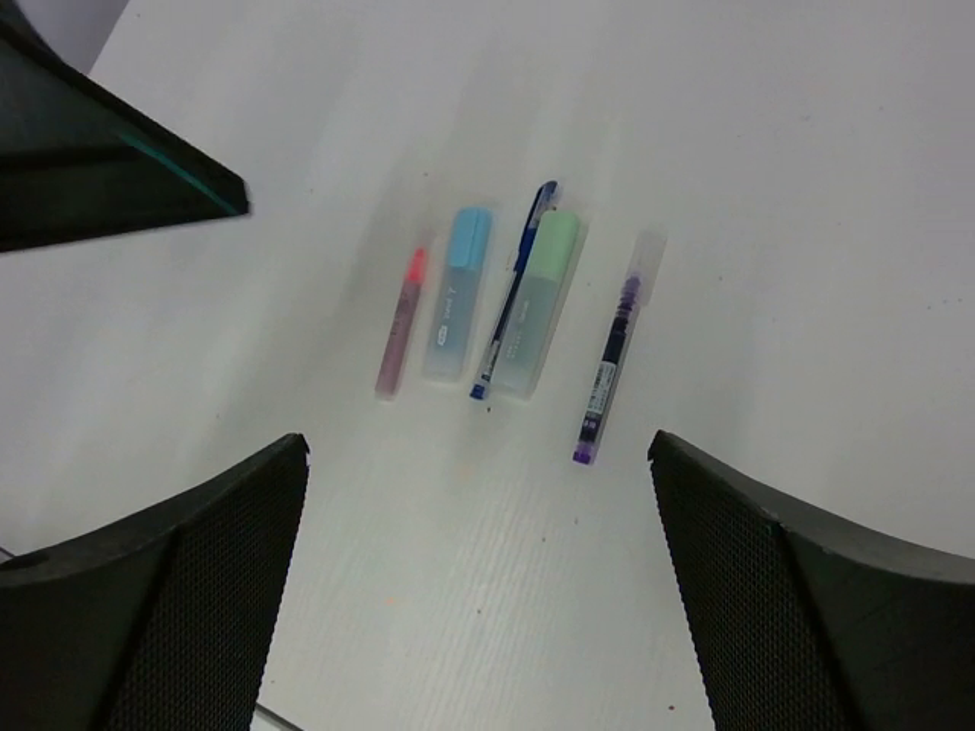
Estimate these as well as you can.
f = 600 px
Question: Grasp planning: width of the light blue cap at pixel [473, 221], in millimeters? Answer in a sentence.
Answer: Width-wise, the light blue cap at pixel [473, 221] comes in at 24 mm.

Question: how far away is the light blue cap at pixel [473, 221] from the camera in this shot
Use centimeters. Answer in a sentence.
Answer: The distance from the camera to the light blue cap at pixel [473, 221] is 38.5 cm.

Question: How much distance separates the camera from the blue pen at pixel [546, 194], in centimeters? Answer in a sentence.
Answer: Measured from the camera, the blue pen at pixel [546, 194] is 38.2 cm away.

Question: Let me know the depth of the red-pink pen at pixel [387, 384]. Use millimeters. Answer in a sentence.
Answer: The z-distance from the camera to the red-pink pen at pixel [387, 384] is 383 mm.

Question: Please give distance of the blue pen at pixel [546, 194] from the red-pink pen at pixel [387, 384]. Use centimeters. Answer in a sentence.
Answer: A straight line from the blue pen at pixel [546, 194] to the red-pink pen at pixel [387, 384] would be 15.9 cm long.

